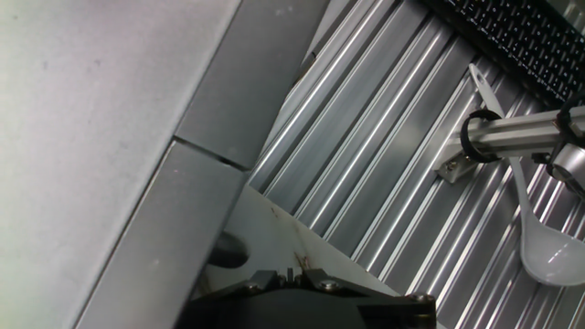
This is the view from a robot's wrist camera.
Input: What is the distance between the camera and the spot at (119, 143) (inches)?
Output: 4 inches
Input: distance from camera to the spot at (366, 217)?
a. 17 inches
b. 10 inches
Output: a.
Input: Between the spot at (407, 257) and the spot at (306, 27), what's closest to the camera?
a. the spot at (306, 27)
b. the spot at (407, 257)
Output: a.
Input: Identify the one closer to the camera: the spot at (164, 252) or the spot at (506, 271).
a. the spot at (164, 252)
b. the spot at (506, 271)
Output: a.
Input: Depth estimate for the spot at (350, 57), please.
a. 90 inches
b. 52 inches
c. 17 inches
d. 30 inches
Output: c.
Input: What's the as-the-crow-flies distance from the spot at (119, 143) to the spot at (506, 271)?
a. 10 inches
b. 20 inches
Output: b.
